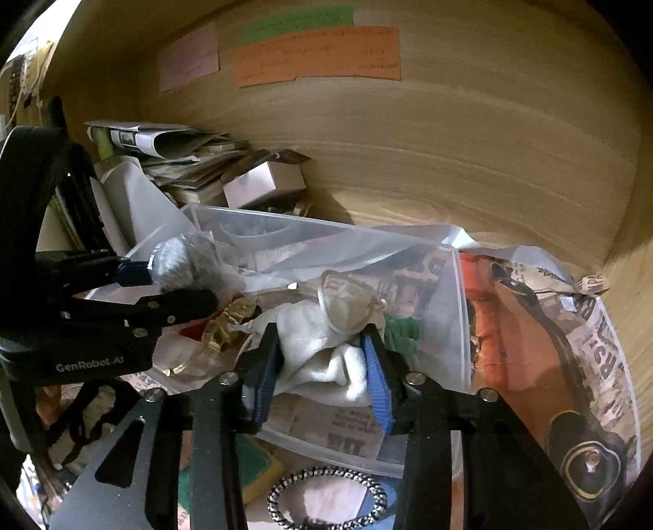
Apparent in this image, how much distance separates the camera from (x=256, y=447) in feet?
0.324

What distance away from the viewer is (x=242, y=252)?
24.6 cm

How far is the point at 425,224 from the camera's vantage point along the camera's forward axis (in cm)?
25.4

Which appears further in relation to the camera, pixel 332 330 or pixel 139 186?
pixel 139 186

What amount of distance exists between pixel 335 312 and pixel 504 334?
166mm

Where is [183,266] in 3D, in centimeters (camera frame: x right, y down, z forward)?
(-8.2, -0.2, 13.3)

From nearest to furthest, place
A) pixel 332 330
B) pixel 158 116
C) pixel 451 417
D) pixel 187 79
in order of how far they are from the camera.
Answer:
pixel 451 417 → pixel 332 330 → pixel 187 79 → pixel 158 116

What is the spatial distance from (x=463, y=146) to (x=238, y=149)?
0.806 feet

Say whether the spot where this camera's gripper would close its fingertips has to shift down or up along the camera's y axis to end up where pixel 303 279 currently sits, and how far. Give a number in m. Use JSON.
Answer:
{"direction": "up", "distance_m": 0.029}

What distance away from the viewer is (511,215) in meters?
0.201

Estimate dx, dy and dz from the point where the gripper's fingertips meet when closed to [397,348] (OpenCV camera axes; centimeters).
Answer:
(4.5, 1.1, 1.5)

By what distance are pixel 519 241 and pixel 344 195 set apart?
207mm

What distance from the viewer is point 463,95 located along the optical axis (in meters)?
0.156

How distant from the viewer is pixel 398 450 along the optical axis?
0.387 feet

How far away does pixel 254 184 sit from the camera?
0.761 ft

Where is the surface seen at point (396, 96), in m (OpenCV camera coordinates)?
(0.068, -0.161, 0.184)

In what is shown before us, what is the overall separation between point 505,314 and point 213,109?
41.0 cm

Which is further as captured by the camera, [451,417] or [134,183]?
[134,183]

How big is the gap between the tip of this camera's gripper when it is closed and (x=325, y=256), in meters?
0.101

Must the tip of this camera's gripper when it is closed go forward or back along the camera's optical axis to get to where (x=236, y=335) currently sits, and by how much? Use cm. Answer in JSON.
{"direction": "forward", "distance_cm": 3.3}

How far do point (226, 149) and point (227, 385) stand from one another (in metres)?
0.259

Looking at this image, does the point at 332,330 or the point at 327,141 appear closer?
the point at 332,330

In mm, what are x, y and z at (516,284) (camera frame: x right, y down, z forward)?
(223, 16, 226)

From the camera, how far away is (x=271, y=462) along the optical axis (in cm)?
9.5

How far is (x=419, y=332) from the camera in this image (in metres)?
0.162

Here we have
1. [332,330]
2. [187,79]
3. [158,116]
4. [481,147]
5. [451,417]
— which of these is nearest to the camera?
[451,417]

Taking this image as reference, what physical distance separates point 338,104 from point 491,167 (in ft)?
0.531
